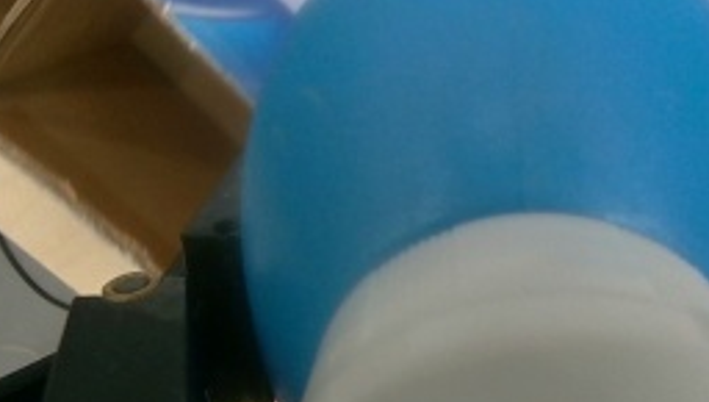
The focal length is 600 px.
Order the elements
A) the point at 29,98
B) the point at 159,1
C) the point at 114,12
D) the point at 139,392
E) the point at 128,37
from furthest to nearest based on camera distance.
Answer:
the point at 128,37, the point at 114,12, the point at 29,98, the point at 159,1, the point at 139,392

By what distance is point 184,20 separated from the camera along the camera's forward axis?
243 millimetres

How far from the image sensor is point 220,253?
0.319ft

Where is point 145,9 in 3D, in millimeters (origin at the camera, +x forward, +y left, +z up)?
(390, 133, 123)

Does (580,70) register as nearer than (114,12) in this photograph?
Yes

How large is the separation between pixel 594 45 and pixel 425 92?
0.077 ft

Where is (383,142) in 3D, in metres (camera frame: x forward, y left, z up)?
(0.079, -0.004, 0.008)

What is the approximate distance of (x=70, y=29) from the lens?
30.8cm

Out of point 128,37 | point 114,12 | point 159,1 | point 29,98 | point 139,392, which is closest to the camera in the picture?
point 139,392

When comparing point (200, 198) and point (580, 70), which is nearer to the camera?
point (580, 70)

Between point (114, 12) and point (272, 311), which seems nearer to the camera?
point (272, 311)

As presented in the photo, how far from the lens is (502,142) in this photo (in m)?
0.073

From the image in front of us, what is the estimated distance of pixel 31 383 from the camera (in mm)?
87

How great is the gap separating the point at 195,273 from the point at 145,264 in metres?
0.203

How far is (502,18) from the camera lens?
0.079m

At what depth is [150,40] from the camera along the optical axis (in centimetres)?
40.6

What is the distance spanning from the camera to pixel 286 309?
0.287 ft

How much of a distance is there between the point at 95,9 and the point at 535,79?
301mm

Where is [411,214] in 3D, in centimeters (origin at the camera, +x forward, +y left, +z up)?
(7.6, -0.7, -0.2)

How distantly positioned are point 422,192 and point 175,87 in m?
0.369

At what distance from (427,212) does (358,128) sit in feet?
0.050

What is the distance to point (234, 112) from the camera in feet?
1.377

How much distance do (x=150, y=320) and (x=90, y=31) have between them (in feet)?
0.974
